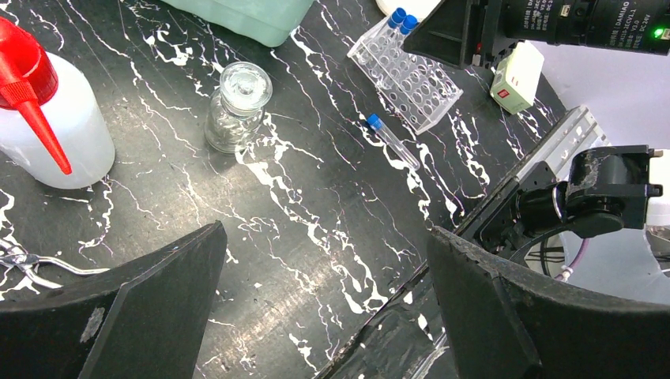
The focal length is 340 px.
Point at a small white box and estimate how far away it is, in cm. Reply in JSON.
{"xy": [520, 67], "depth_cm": 50.0}
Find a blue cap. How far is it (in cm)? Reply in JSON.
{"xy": [410, 21], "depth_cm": 34.6}
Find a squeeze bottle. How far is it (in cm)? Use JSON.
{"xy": [57, 142], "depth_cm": 15.3}
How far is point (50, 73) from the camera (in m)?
0.168
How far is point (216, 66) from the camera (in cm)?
33.9
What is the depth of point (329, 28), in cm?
41.1
